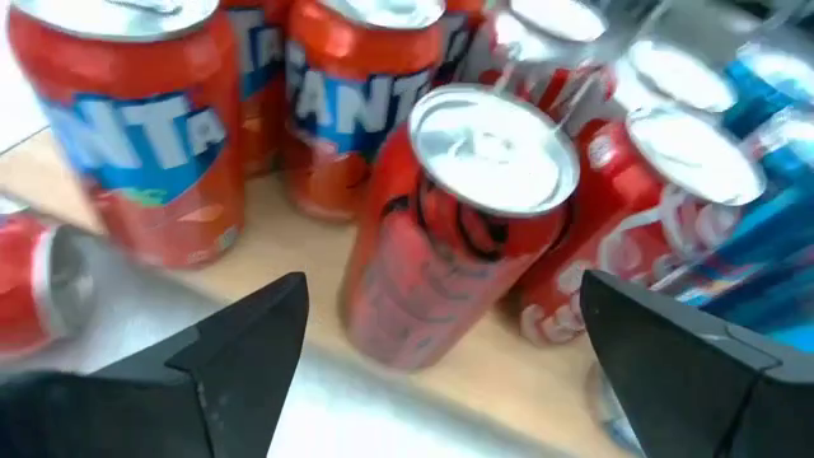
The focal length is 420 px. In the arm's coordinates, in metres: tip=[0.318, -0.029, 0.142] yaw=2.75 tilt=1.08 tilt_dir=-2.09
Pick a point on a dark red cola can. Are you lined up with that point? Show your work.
Dark red cola can: pixel (464, 218)
Spot straight below the gripper: (356, 442)
Gap right in the picture ≈ 0.006 m
Gap up in the picture ≈ 0.025 m
Picture right, in the arm's axes = (cos(yaw), sin(yaw)) = (cos(2.75), sin(2.75)) = (-0.924, 0.382)
Picture up, in the arm's axes = (-sin(yaw), cos(yaw)) = (-0.382, -0.924)
Move = gap right × picture right + gap up × picture up = 0.006 × (-0.924, 0.382) + 0.025 × (-0.382, -0.924) = (-0.015, -0.021) m
Target = tip + move = (0.318, -0.029) + (-0.015, -0.021) = (0.303, -0.050) m
Distance to move = √((-0.015)² + (-0.021)²) = 0.026 m
Lined up (within 0.02 m)? 0.026 ≥ 0.02, so no
